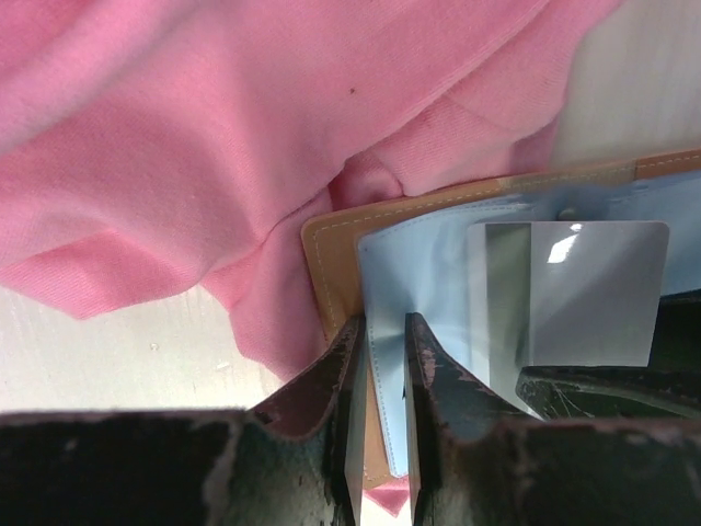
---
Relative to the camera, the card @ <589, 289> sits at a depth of 0.134 metres.
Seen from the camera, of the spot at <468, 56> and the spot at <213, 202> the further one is the spot at <213, 202>.
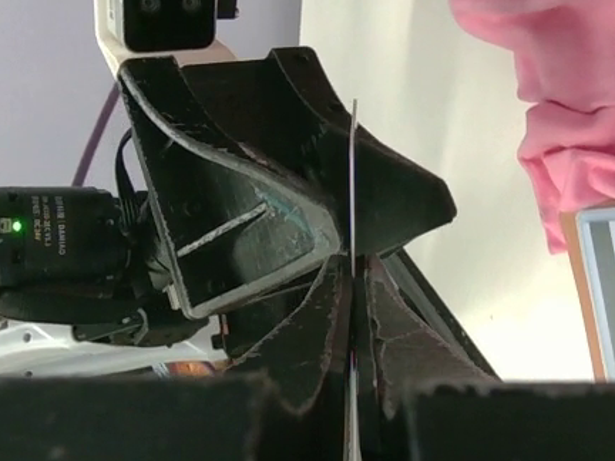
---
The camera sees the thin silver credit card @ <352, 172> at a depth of 0.215 metres.
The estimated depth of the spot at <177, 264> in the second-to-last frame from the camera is 0.124 metres.
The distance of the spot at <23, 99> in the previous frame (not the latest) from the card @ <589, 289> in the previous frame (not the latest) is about 0.139 metres.
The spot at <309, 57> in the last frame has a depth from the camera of 0.266 metres.
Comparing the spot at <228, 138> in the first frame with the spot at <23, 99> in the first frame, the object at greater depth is the spot at <228, 138> in the first frame.
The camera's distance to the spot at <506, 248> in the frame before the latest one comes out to 0.138 metres.
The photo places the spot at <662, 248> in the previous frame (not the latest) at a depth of 0.125 metres.
